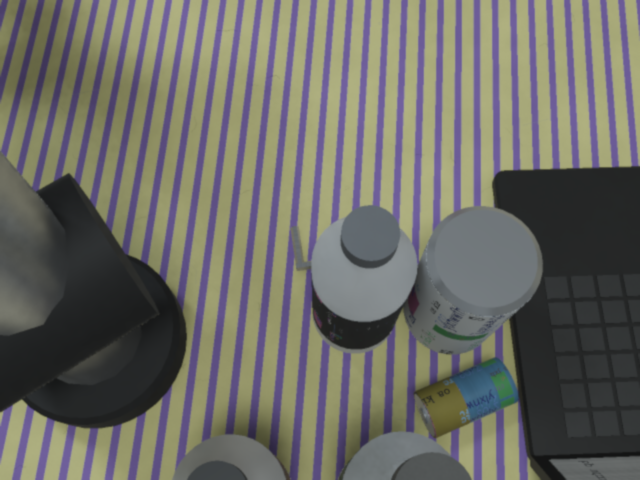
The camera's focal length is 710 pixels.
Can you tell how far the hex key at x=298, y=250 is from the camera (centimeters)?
about 52.6 centimeters
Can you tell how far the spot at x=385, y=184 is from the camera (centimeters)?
about 55.0 centimeters
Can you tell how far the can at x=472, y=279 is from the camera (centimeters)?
about 39.8 centimeters
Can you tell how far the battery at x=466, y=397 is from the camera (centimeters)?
about 46.4 centimeters
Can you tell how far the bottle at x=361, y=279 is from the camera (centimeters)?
about 37.9 centimeters
